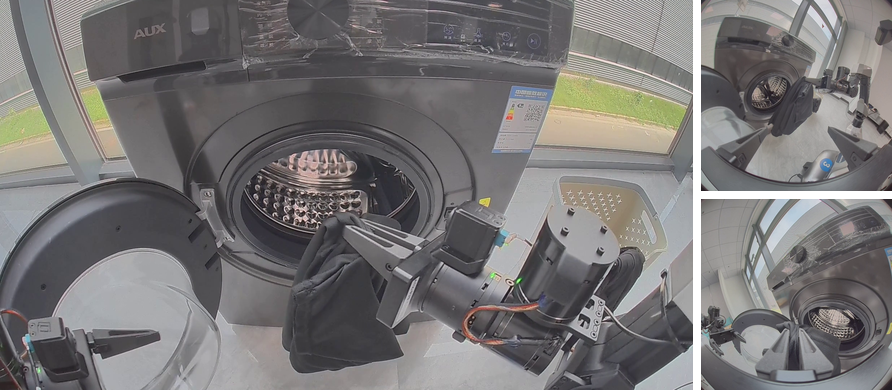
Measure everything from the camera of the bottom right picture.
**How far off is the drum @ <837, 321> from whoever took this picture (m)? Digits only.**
0.46

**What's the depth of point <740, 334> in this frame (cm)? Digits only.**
26

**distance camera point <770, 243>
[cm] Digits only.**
115

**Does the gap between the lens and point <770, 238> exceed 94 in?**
no

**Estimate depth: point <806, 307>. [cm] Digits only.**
27

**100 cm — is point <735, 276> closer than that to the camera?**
no

